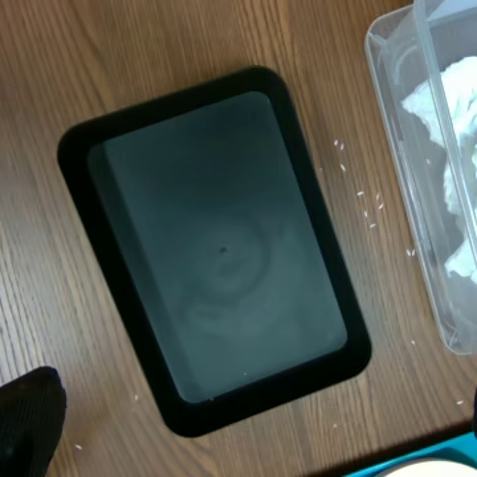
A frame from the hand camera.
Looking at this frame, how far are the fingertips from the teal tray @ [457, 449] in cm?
around 42.1 cm
